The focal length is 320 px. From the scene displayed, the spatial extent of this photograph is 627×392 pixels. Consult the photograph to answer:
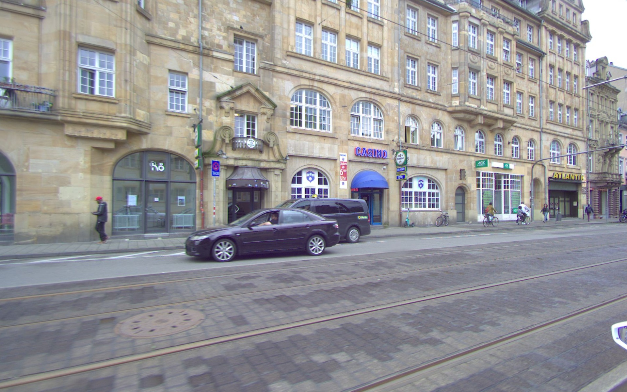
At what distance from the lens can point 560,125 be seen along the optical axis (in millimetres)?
33195

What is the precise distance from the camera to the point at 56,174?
40.1ft

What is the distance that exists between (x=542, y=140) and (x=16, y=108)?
38.4 metres

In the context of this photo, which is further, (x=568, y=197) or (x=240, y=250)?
(x=568, y=197)

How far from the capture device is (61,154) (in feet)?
40.4

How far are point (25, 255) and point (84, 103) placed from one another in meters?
5.90

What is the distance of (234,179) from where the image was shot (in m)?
15.1

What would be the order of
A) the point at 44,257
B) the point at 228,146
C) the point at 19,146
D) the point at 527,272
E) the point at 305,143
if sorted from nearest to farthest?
the point at 527,272
the point at 44,257
the point at 19,146
the point at 228,146
the point at 305,143

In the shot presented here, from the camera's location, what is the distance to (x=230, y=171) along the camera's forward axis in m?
15.7

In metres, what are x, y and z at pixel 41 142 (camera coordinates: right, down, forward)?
(-10.22, -1.99, 11.97)

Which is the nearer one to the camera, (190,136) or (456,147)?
(190,136)

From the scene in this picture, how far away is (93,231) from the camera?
1290 centimetres

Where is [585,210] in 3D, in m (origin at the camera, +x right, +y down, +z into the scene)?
(26.42, 1.15, 31.51)

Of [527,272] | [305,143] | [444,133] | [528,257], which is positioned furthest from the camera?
[444,133]

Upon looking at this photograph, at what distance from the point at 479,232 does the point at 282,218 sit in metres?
12.6

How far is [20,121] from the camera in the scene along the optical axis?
1171 cm

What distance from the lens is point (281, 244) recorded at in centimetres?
912

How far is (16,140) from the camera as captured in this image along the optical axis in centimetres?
1163

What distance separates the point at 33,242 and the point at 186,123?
7209 mm

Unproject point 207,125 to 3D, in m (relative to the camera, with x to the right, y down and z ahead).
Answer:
(-5.20, -3.36, 15.39)

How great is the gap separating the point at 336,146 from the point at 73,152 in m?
12.6

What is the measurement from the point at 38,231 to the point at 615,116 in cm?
5812

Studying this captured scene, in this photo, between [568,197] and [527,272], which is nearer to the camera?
[527,272]
